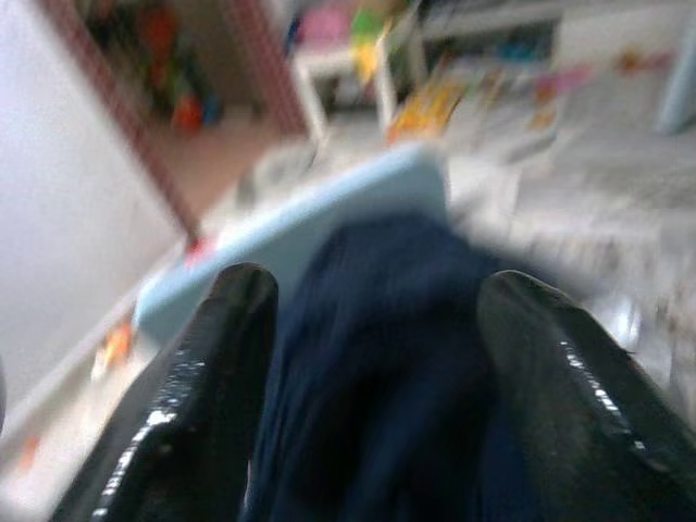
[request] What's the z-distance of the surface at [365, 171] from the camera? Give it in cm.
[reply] 48.9 centimetres
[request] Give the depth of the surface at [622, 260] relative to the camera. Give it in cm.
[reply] 111.6 centimetres
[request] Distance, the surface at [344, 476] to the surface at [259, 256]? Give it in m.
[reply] 0.288 metres
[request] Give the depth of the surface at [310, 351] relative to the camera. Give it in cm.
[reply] 20.7 centimetres
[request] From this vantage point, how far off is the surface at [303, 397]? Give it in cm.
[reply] 19.5 centimetres
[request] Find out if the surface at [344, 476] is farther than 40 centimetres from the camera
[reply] nope
